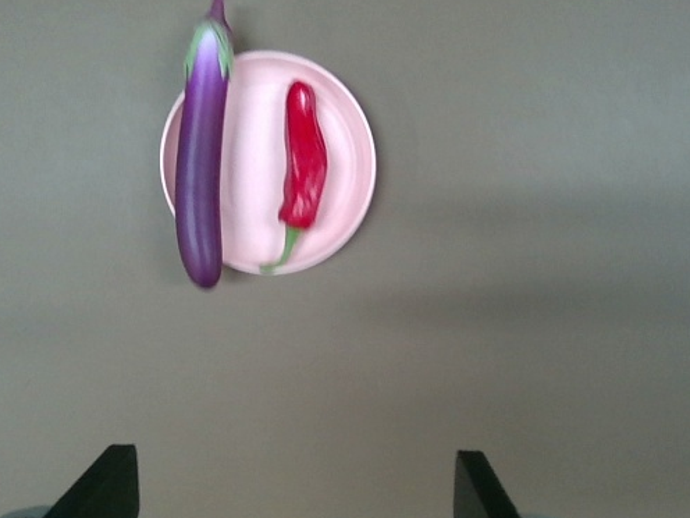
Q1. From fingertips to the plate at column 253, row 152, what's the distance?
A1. 39.6 cm

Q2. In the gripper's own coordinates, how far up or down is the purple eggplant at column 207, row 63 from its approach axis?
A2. 21.3 cm up

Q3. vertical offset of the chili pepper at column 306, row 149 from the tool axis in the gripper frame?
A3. 14.7 cm up

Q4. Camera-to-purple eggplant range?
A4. 44.0 cm

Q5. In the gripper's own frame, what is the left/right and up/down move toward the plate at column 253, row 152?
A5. 6.4 cm left / 15.0 cm up

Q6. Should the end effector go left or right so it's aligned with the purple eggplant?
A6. left

